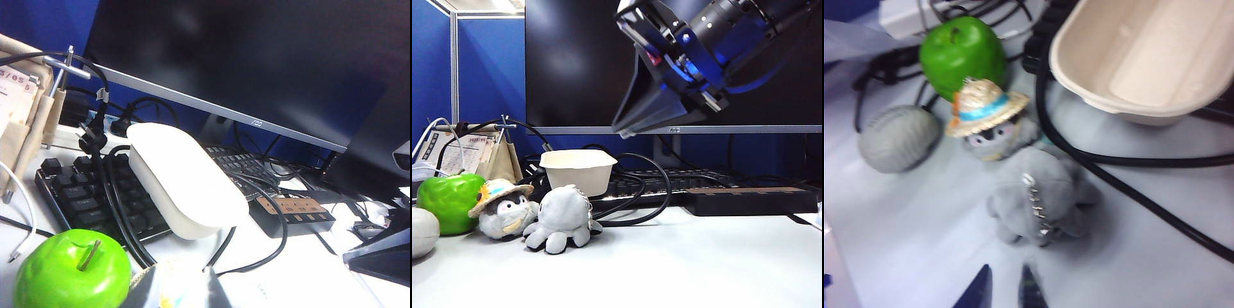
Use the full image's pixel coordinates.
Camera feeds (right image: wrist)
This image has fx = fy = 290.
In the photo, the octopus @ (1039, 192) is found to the right of the gripper.
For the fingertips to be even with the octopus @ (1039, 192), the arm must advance 85 millimetres.
